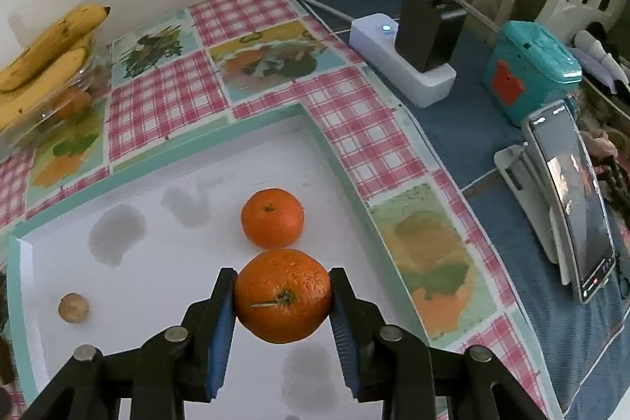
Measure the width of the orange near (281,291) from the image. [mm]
34 mm.

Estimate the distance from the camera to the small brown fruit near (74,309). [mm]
180 mm.

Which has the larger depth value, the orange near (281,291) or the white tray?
The white tray.

